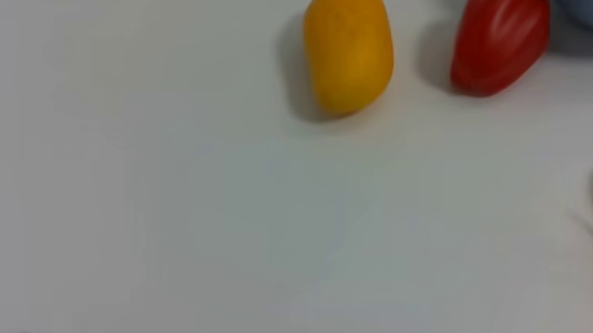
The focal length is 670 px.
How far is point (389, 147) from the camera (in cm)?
41.1
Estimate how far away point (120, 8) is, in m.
0.493
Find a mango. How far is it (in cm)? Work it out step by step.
Location: (345, 21)
Edges: (305, 53), (392, 37)
Size in pixels = √((392 - 305)² + (53 - 37)²) = 88 px
True size ≈ 5.5 cm
Depth = focal length × true size / size in pixels = 670 × 5.5 / 88 = 41.9 cm
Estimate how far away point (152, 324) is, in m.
0.334
